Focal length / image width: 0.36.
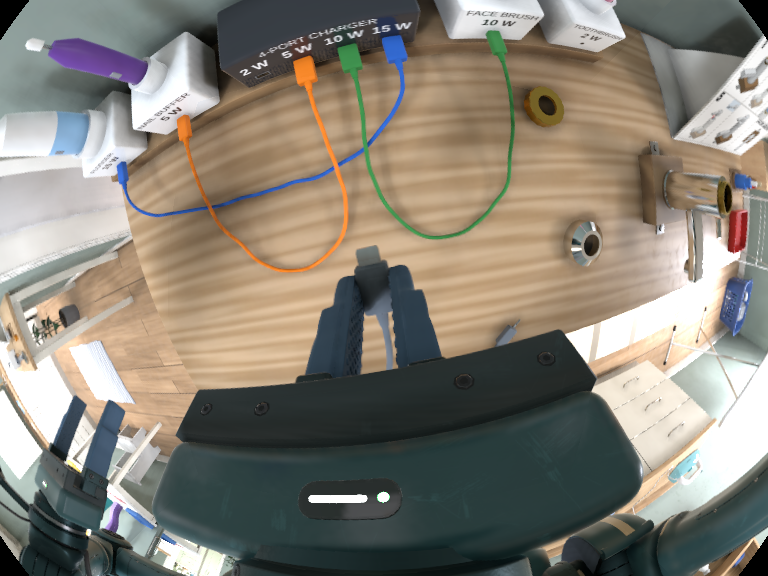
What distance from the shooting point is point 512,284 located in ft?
0.991

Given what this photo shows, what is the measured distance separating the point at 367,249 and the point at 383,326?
0.145 feet

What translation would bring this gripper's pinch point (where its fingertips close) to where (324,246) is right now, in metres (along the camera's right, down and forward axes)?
(-0.060, -0.044, 0.138)

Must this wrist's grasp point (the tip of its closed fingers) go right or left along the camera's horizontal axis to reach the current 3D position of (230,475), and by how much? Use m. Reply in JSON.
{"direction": "left", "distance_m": 0.029}

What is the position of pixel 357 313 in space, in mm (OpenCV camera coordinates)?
(-13, 12, 129)

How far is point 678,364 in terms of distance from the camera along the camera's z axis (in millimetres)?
1407

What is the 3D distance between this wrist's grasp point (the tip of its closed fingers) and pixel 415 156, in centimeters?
17.4

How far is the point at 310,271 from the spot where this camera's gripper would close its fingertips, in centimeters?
16.7

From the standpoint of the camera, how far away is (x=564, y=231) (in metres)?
0.279

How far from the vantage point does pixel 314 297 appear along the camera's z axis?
31.0 centimetres

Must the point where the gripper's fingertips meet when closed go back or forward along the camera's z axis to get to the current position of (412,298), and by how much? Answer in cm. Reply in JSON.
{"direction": "back", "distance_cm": 3.9}

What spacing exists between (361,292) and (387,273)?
1.7 cm

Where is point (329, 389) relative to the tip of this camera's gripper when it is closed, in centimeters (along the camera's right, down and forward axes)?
(-0.9, 2.6, -8.9)

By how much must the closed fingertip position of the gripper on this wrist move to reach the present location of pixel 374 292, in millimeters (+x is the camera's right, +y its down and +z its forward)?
(-1, 3, -7)

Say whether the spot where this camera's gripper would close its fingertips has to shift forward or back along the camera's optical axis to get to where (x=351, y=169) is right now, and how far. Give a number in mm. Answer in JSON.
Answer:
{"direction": "forward", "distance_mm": 111}

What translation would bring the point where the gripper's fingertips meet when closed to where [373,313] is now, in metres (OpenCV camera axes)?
(-0.001, 0.015, -0.004)

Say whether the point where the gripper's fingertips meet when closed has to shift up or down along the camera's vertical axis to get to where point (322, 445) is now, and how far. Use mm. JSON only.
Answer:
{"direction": "down", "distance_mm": 35}

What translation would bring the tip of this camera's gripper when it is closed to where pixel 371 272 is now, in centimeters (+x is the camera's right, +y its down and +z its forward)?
(-0.2, -0.7, -1.1)

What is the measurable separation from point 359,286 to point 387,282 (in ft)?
0.049

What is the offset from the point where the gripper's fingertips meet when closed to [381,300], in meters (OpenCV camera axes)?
(0.003, 0.008, -0.006)
